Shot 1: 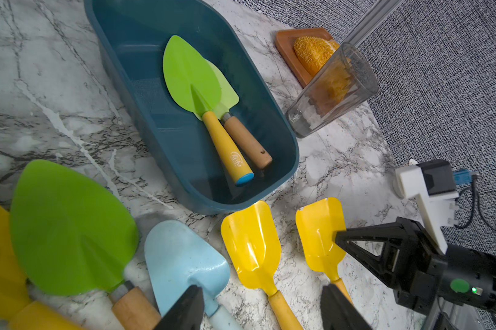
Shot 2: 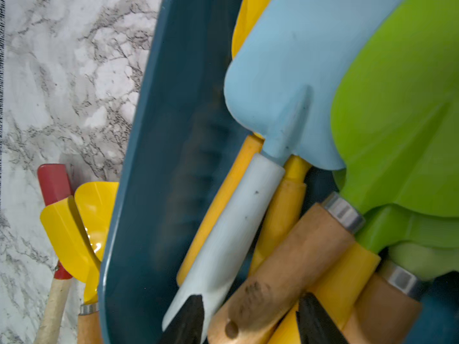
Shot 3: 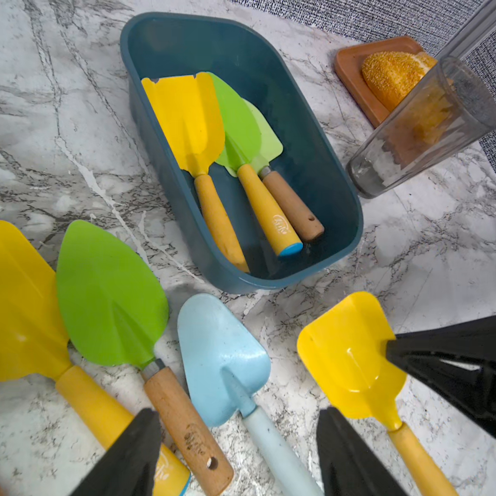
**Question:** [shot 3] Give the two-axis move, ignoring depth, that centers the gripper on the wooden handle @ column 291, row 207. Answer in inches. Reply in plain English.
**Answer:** Aligning the claw with the wooden handle @ column 291, row 207 in the tool frame takes 2.2 in to the right and 0.1 in up.

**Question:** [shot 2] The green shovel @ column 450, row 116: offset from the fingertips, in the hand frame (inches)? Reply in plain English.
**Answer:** Using the gripper's own axes, the move from the fingertips to the green shovel @ column 450, row 116 is 2.8 in to the right, 2.9 in up and 0.7 in forward.

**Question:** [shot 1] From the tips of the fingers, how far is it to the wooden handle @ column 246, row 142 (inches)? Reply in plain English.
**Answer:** The distance from the fingertips to the wooden handle @ column 246, row 142 is 7.9 in.

